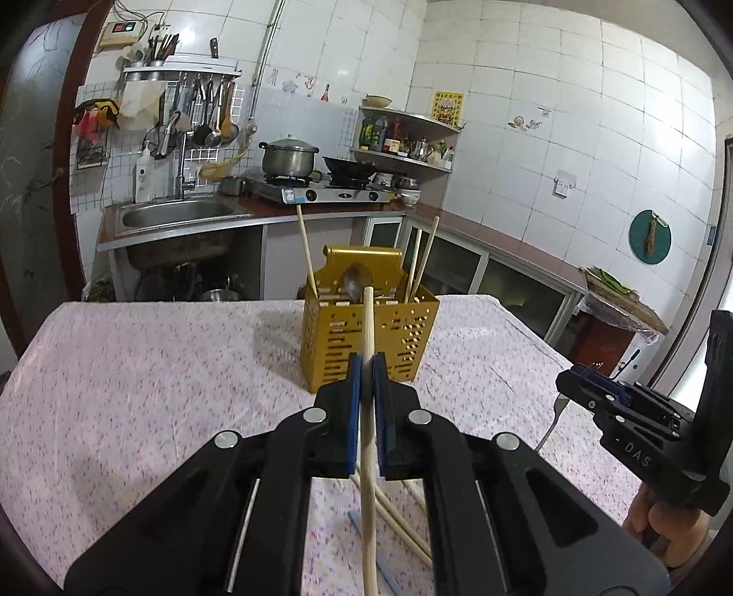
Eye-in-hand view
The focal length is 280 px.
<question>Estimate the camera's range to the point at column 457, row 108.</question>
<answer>I'd estimate 172.0 centimeters.</answer>
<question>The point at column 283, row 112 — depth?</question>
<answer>131.6 centimeters, roughly.</answer>
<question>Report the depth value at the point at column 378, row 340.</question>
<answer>Around 33.0 centimeters.</answer>
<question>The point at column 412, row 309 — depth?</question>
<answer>It's 32.7 centimeters away.</answer>
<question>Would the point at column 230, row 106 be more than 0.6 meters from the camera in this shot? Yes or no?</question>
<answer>yes</answer>
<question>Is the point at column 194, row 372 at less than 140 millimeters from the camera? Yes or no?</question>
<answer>no</answer>
